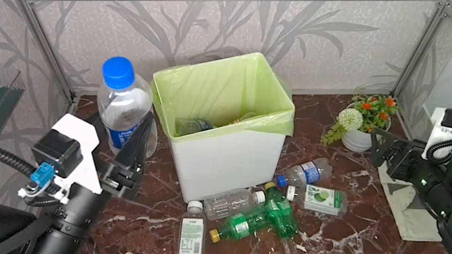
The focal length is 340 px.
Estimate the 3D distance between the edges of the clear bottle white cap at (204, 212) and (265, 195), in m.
0.169
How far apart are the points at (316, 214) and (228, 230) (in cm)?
25.5
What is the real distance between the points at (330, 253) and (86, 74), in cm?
96.3
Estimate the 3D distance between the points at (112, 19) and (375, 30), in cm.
82.8
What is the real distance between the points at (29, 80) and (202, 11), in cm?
56.8
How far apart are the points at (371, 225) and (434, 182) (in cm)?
42.0
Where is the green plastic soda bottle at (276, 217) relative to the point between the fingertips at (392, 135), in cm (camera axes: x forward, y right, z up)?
21.3, -19.3, -21.8
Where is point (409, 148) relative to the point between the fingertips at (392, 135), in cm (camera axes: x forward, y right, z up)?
-10.5, -2.5, -1.7
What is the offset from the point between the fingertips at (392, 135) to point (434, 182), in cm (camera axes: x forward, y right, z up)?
-12.7, 0.2, -7.0
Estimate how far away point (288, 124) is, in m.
0.782
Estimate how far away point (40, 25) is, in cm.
103.7
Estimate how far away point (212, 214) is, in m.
0.896
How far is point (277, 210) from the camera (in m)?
0.908
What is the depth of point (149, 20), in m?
1.058
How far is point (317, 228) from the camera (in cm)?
92.4
